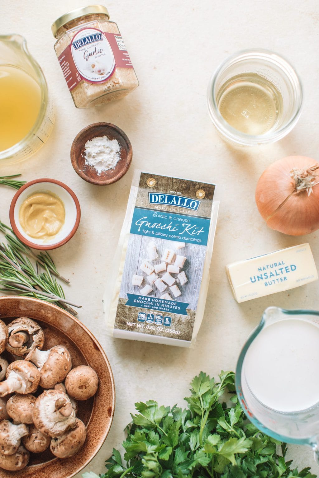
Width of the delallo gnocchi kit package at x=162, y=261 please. About 9.2 centimetres
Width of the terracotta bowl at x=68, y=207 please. About 7.0 centimetres
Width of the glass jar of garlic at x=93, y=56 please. About 6.3 centimetres
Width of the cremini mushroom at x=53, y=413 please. About 4.1 centimetres
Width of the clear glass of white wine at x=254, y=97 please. About 9.4 centimetres
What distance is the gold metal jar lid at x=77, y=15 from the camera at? About 45.9 centimetres
